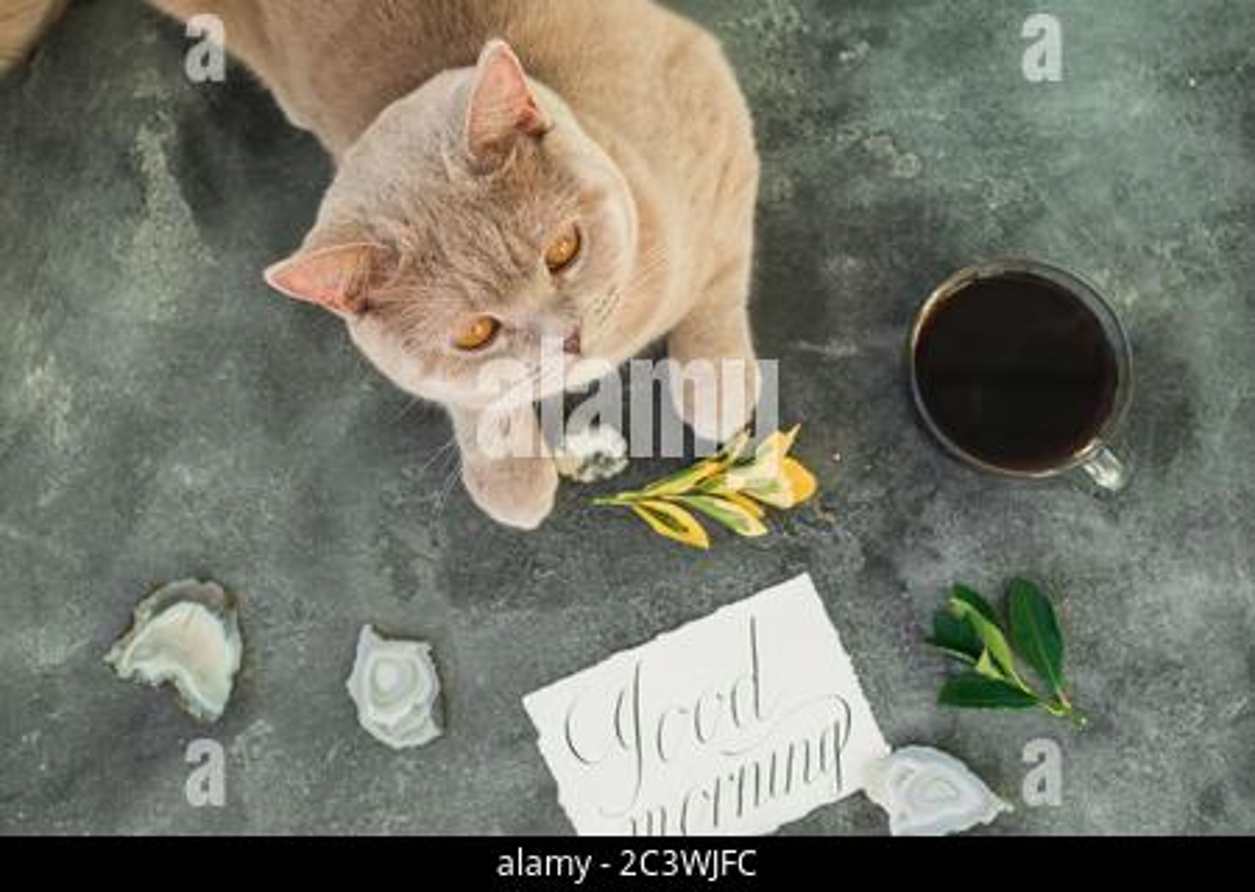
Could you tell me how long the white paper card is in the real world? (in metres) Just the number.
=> 0.146
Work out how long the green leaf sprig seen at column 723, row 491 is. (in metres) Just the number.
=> 0.096
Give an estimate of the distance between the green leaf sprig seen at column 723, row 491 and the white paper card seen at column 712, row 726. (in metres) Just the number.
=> 0.108
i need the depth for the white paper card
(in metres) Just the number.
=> 0.875
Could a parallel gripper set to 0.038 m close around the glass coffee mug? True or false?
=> false
